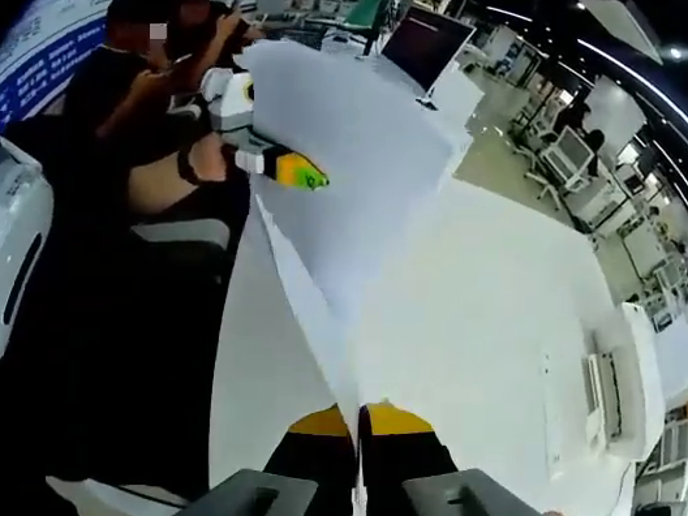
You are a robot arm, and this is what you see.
Q: What's the front-to-back distance from the spot at x=507, y=353 to the spot at x=562, y=291, relative to the camera? Round it.
A: about 0.14 m
Q: What's the front-to-back distance from the spot at x=549, y=452 to the spot at x=577, y=211, relative to the camera? Round it.
A: about 2.09 m
Q: What's the front-to-back distance from the spot at x=269, y=425 to the spot at x=232, y=301, relative to the camera? Round it.
A: about 0.08 m
Q: The spot at x=250, y=430 — depth? Round it.
A: about 0.27 m
